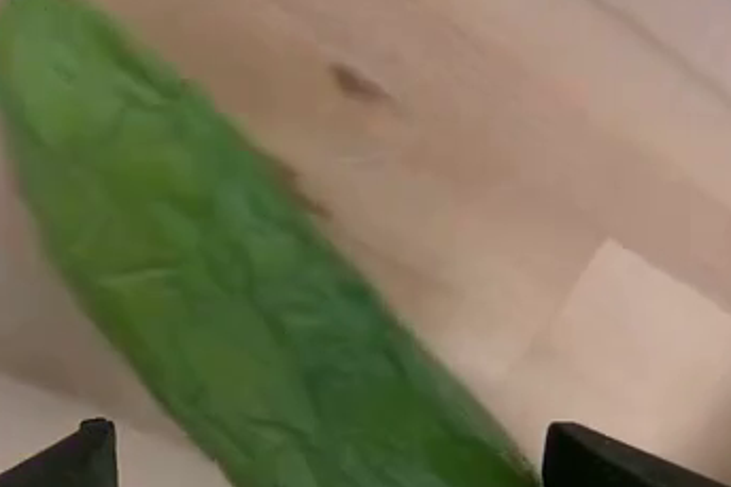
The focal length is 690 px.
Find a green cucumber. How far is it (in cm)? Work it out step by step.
Location: (264, 411)
Edges: (203, 451), (379, 300)
Size in the image = sqrt((379 - 203)**2 + (451 - 300)**2) = 232 px
True size ~ 3.3 cm
Distance = focal length * true size / size in the image = 690 * 3.3 / 232 = 9.8 cm
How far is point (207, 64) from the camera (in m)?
0.11
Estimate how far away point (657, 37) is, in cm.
12.0
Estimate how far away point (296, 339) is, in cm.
9.4
